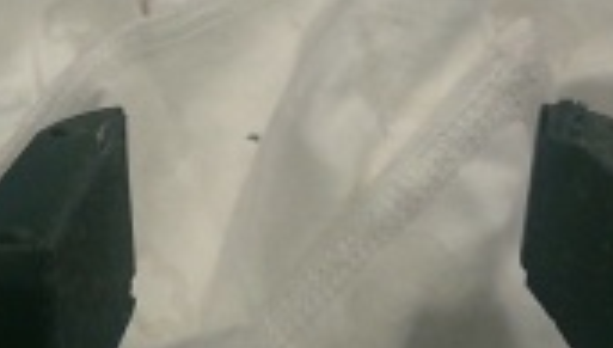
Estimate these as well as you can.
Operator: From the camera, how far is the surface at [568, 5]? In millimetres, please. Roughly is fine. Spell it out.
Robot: One hundred sixty-six millimetres
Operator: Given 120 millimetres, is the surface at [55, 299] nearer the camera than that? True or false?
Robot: True
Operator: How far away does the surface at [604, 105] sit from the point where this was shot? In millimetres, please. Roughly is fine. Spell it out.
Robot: One hundred sixty-four millimetres
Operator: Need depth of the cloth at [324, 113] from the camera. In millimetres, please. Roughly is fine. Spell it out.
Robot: One hundred twenty-nine millimetres
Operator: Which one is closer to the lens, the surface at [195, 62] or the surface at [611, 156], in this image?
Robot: The surface at [611, 156]
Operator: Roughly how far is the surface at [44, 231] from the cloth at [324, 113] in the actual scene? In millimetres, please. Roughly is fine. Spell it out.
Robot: Sixty-four millimetres
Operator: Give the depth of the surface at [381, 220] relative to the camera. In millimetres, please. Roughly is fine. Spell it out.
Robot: One hundred twenty millimetres
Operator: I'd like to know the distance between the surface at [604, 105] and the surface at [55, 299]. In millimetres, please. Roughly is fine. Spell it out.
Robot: One hundred twenty-seven millimetres
